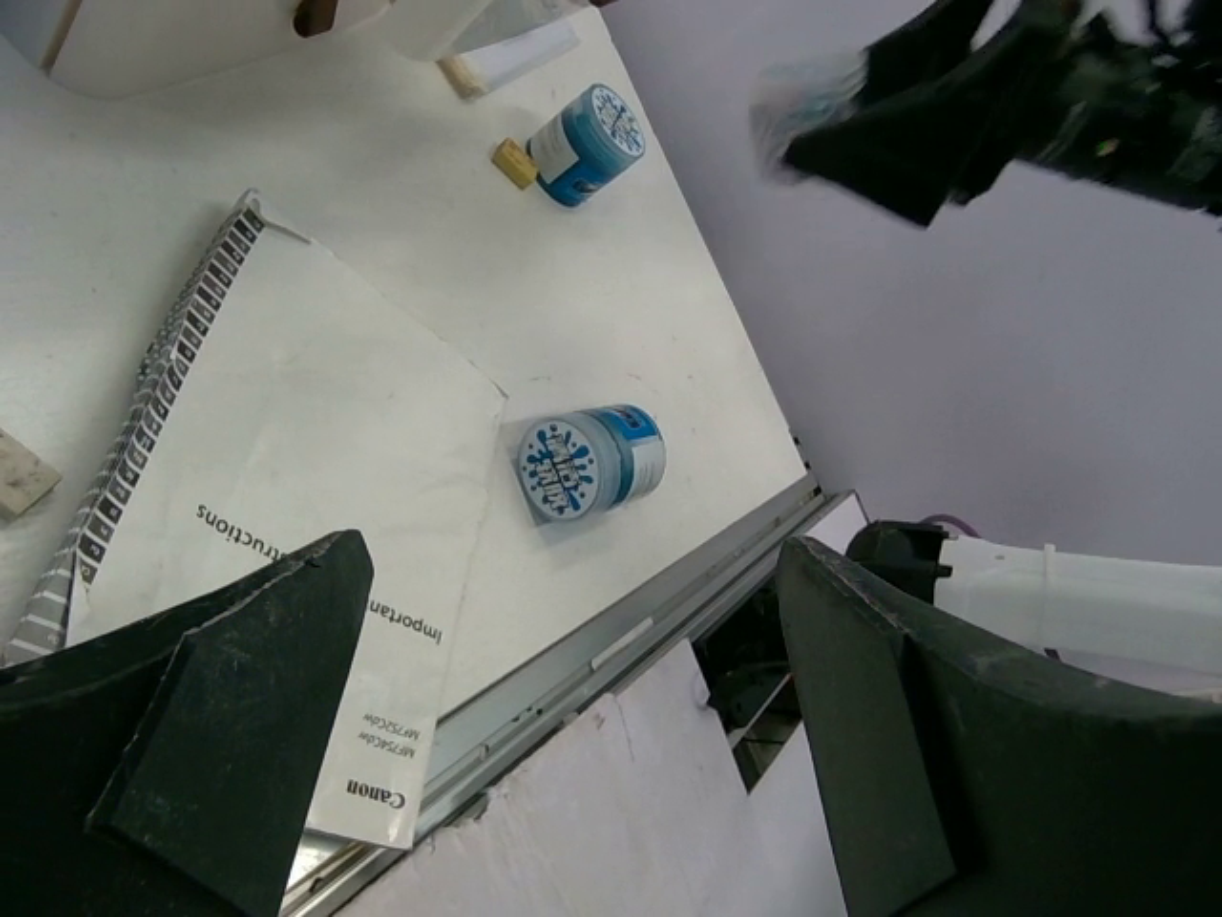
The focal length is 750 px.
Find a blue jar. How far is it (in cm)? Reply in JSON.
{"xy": [592, 142], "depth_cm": 55.2}
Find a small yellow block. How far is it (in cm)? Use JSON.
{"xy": [510, 157], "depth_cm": 54.9}
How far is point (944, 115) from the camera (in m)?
0.335
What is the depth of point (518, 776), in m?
0.380
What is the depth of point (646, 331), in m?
0.630
